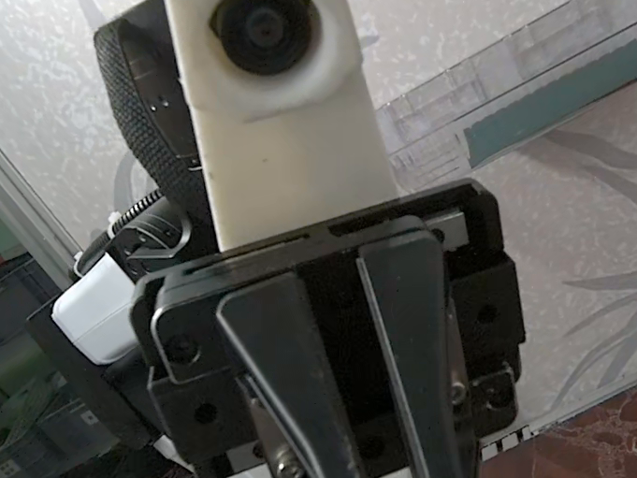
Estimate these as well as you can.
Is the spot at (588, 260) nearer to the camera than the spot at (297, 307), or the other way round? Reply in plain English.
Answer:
The spot at (297, 307) is nearer.
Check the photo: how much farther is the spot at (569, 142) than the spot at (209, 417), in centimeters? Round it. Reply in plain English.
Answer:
The spot at (569, 142) sits 51 centimeters further back.
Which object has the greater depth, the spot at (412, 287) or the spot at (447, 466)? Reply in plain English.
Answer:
The spot at (412, 287) is deeper.
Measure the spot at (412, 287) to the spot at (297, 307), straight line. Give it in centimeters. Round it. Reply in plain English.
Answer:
That's roughly 3 centimeters.
